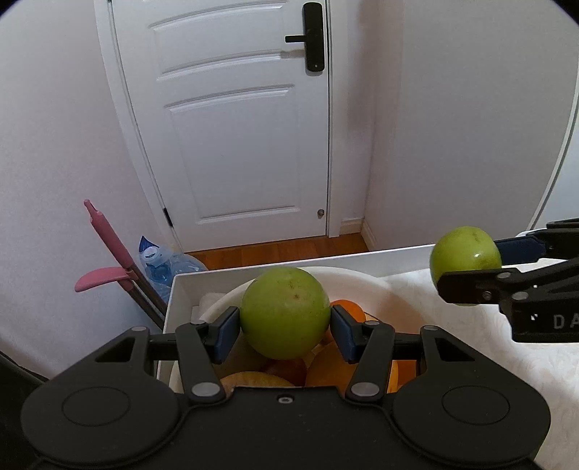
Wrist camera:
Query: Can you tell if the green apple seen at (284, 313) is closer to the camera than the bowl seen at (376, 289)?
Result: Yes
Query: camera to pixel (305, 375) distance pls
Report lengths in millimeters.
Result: 152
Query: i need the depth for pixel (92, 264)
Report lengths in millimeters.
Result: 665
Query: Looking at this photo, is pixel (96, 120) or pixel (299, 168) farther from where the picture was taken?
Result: pixel (299, 168)
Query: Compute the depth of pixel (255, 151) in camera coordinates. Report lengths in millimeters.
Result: 1034
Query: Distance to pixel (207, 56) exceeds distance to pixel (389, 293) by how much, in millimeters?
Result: 534
